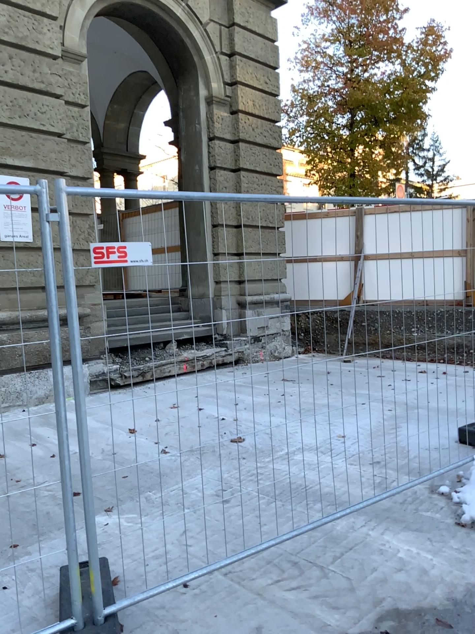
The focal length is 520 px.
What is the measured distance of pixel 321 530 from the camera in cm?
314

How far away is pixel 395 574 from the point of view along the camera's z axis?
2.65m

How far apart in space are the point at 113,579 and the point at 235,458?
1726 millimetres

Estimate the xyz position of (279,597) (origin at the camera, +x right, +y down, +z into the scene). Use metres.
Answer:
(0.21, 1.38, 2.52)

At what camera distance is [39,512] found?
363cm

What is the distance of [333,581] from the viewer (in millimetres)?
2619

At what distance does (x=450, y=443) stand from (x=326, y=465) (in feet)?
3.48

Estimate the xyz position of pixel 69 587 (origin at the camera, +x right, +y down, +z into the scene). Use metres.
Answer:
(-0.70, 1.15, 2.19)

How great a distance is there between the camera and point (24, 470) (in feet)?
14.4

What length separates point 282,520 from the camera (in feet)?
10.9

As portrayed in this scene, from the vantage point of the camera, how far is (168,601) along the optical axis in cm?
250

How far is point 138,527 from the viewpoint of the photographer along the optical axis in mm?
3287

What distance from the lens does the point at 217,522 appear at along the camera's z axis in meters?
3.34

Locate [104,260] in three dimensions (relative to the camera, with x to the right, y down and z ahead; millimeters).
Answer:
(-560, -211, 2215)
